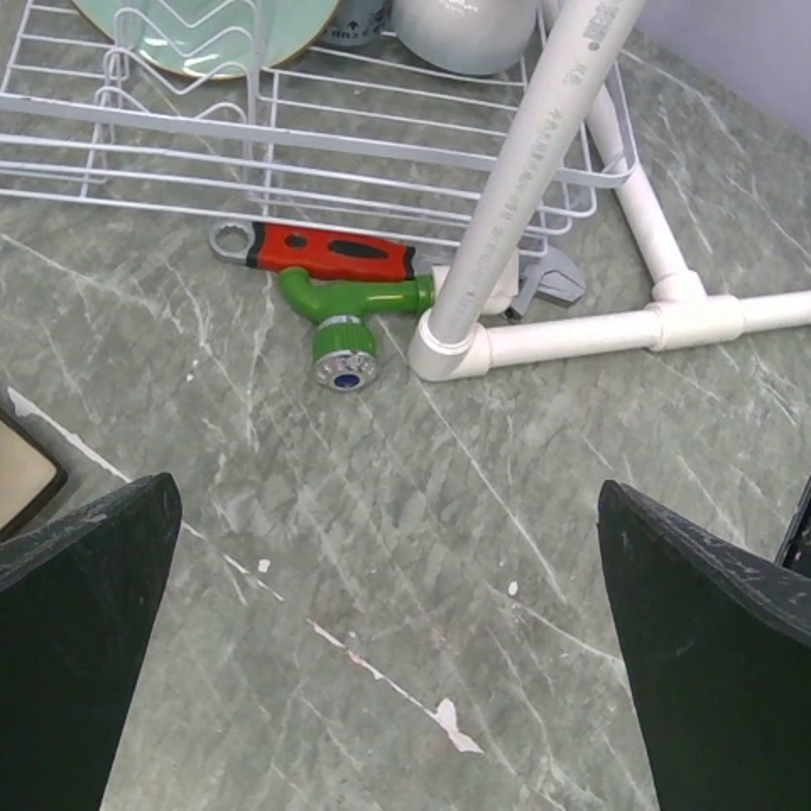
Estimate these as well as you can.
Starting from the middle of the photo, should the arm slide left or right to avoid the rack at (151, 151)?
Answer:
right
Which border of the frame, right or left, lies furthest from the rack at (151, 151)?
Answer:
right
